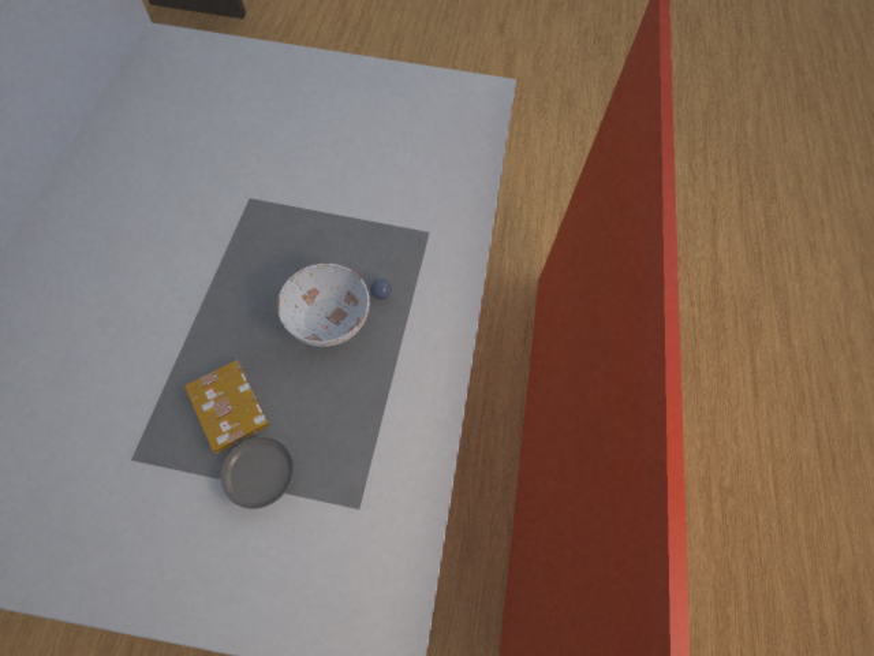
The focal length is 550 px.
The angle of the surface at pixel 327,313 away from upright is 90 deg.
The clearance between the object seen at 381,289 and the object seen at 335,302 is 0.022 m.
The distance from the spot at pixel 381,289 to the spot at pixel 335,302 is 0.095 m.
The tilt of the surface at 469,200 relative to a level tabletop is 0 deg.
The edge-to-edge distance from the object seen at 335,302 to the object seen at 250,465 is 0.166 m.
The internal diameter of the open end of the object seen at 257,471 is 0.111 m.
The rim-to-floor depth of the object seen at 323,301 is 0.064 m.
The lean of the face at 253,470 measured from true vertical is 90 deg.
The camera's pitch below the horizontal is 63 deg.
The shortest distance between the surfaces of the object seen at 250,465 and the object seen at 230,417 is 0.010 m.
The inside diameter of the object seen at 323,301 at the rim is 0.153 m.
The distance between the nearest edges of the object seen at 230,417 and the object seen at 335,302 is 0.104 m.
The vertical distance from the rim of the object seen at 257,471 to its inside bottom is 0.015 m.
